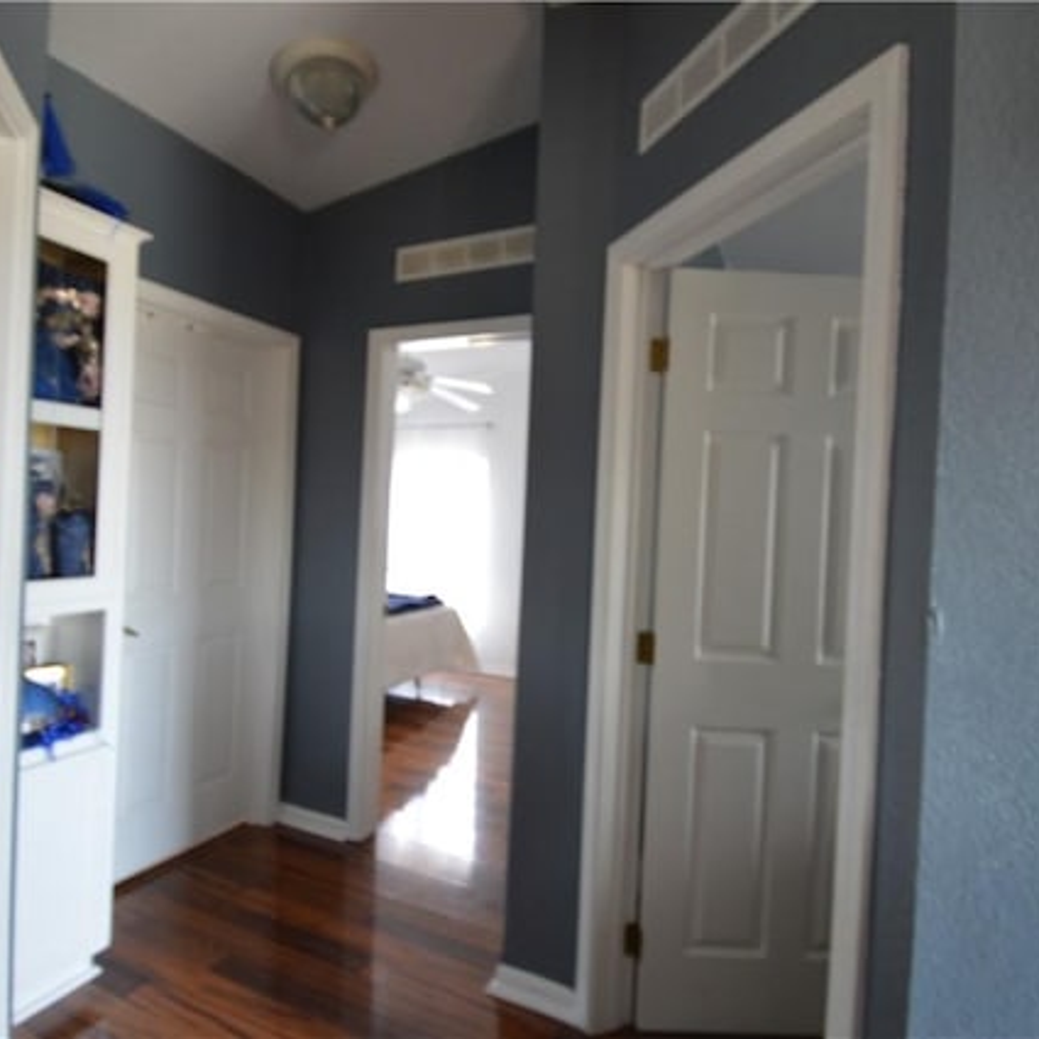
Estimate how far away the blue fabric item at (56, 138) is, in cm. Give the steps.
Endpoints: (48, 93), (48, 178)
Real size ≈ 20.7 cm
Size in pixels = 178 − 93 = 85 px
Focal length ≈ 710 px
Distance = focal length × real size ÷ size in pixels = 710 × 20.7 ÷ 85 = 172.9 cm
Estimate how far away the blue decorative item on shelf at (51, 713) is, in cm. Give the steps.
Endpoints: (29, 677), (29, 749)
Real size ≈ 19.3 cm
Size in pixels = 749 − 677 = 72 px
Distance = focal length × real size ÷ size in pixels = 710 × 19.3 ÷ 72 = 190.3 cm
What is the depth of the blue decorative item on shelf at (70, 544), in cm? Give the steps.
Endpoints: (73, 511), (73, 577)
Real size ≈ 18.0 cm
Size in pixels = 577 − 511 = 66 px
Distance = focal length × real size ÷ size in pixels = 710 × 18.0 ÷ 66 = 193.6 cm
